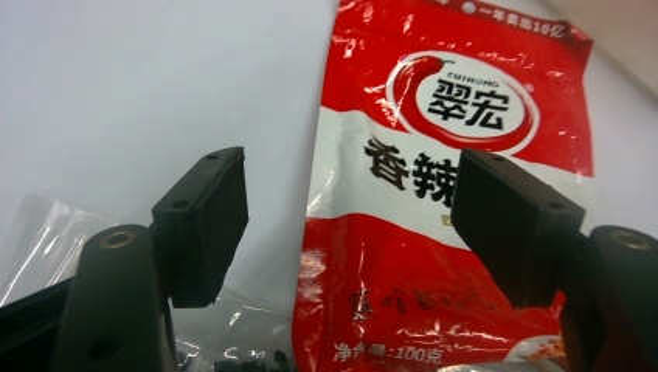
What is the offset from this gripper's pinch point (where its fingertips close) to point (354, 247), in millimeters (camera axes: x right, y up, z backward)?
(5, -27, -18)

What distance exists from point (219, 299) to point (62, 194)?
3.11 inches

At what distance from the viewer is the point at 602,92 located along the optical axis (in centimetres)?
21.2

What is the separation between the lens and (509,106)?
18.8cm

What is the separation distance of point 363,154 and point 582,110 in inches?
5.77

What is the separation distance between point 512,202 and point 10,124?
19.3cm

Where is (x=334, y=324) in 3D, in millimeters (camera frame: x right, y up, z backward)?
(2, -46, -111)

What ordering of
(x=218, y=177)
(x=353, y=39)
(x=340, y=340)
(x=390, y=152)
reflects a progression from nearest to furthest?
(x=218, y=177), (x=340, y=340), (x=390, y=152), (x=353, y=39)

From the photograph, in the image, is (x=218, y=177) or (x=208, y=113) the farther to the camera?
(x=208, y=113)

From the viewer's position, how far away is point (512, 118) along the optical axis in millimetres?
185

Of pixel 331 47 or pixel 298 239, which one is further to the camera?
pixel 331 47

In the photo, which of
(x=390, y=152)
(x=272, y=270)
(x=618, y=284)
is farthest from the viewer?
(x=390, y=152)

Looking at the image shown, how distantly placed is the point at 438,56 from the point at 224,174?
15.6 cm

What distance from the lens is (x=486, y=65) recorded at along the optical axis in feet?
0.645

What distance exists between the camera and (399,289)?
118mm

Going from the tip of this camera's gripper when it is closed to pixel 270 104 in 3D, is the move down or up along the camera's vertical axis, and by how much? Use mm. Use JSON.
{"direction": "up", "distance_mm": 36}

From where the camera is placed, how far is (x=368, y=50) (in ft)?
0.610

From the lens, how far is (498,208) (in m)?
0.086

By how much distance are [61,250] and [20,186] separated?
3.4cm

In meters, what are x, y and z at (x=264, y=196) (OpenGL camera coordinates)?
(-0.029, -0.004, -0.153)

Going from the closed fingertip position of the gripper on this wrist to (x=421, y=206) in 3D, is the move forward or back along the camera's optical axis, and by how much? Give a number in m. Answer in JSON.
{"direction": "forward", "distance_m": 0.044}

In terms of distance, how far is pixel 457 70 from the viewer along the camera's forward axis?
0.193 meters

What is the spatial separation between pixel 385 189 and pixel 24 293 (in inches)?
5.56

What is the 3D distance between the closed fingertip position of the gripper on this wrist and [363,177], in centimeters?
3.8

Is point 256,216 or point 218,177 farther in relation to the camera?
point 256,216

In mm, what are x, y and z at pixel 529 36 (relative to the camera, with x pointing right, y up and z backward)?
(124, 93, -207)

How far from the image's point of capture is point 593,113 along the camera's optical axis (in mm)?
205
